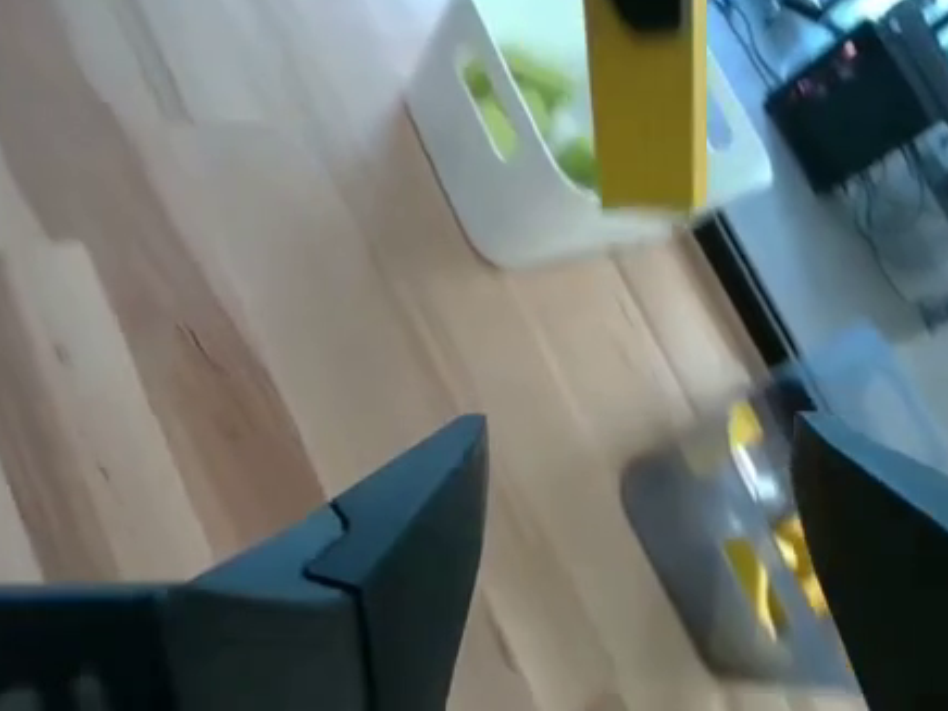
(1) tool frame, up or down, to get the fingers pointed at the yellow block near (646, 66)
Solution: up
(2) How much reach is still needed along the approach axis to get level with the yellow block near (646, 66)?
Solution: 0.064 m
